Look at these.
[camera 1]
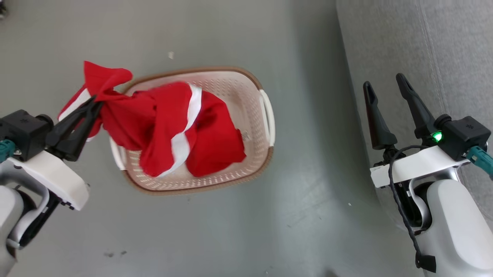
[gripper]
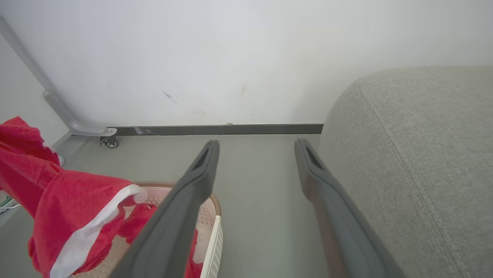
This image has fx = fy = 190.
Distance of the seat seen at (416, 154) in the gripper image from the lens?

179 mm

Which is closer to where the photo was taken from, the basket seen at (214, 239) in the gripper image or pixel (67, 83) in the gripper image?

The basket seen at (214, 239) in the gripper image

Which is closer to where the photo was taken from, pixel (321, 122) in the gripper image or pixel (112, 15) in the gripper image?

Pixel (112, 15) in the gripper image

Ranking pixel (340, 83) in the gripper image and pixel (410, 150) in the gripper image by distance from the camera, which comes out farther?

Pixel (340, 83) in the gripper image

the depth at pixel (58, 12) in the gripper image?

489 mm

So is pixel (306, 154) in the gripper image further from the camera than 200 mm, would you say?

No

